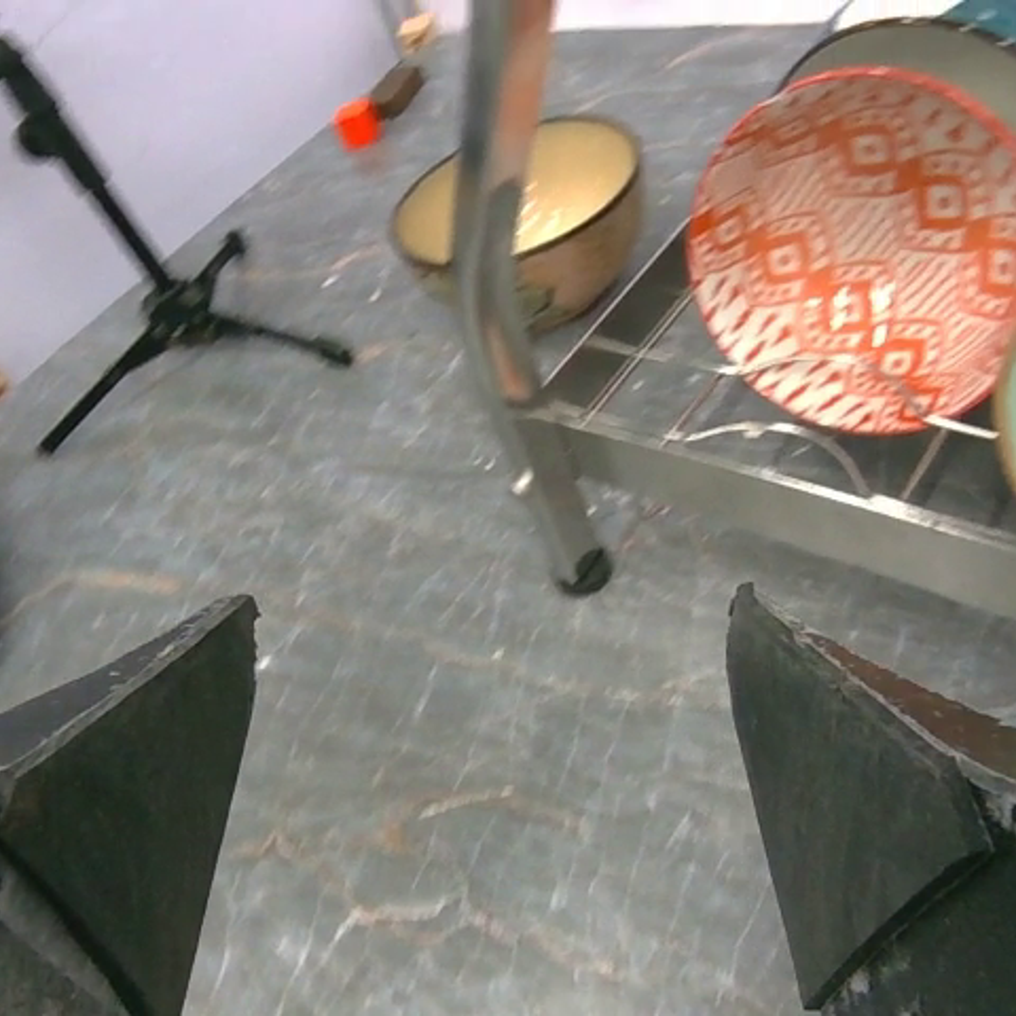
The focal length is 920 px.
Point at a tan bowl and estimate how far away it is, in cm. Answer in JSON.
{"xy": [593, 242], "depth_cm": 41.6}
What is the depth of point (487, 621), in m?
0.362
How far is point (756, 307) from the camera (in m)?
0.338
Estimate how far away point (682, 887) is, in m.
0.272
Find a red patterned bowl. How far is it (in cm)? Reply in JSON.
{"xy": [868, 238], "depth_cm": 32.5}
